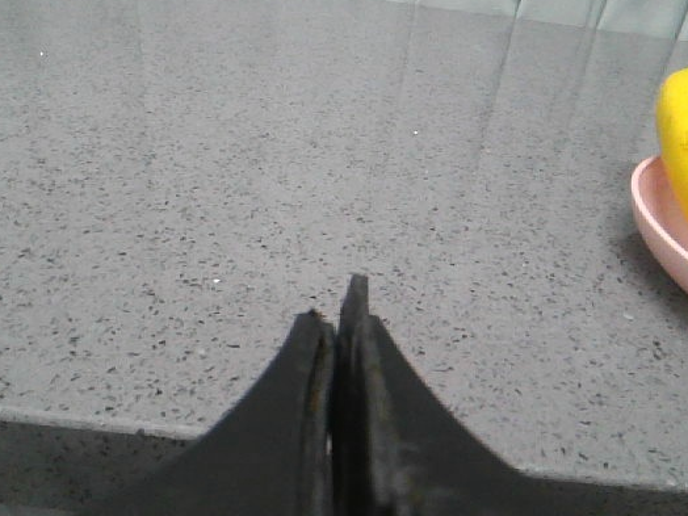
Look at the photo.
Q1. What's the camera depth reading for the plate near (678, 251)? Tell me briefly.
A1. Estimated at 0.246 m.

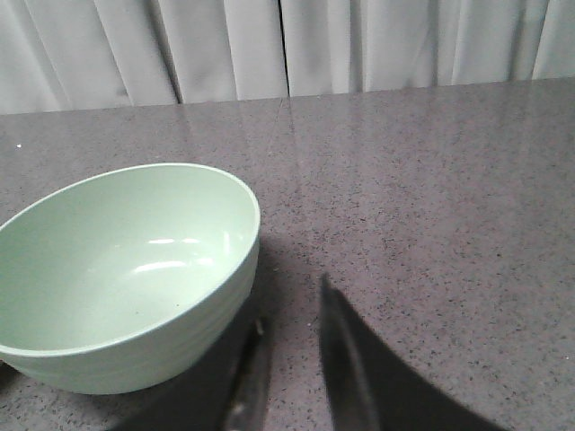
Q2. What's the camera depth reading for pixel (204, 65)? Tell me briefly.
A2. Estimated at 0.751 m.

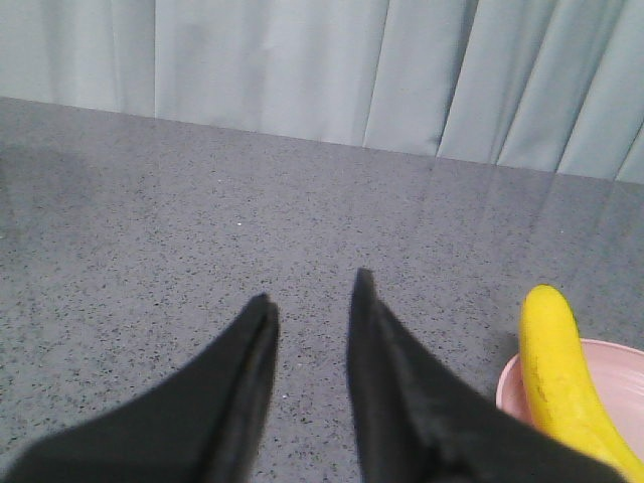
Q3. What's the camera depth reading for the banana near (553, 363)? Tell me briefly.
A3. Estimated at 0.311 m.

